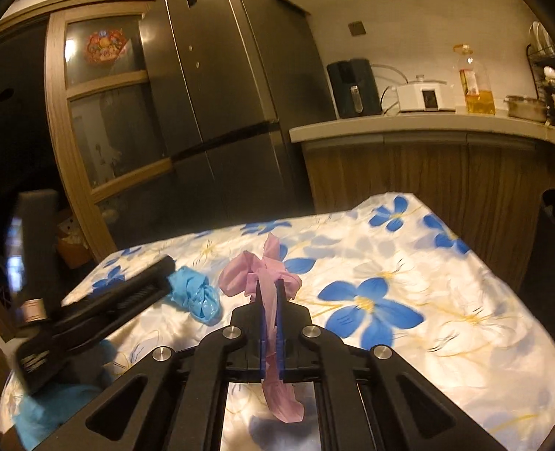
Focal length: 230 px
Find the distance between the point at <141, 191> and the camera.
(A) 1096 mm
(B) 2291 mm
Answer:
(A)
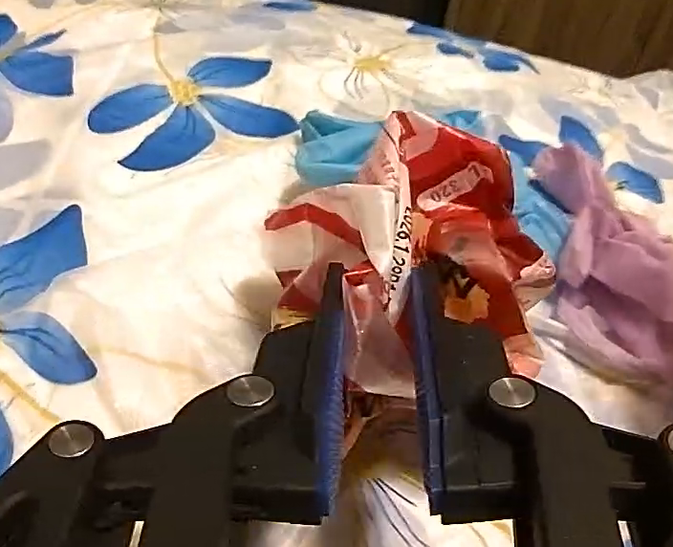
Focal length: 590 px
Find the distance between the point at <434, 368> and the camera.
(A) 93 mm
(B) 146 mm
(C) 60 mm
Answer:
(A)
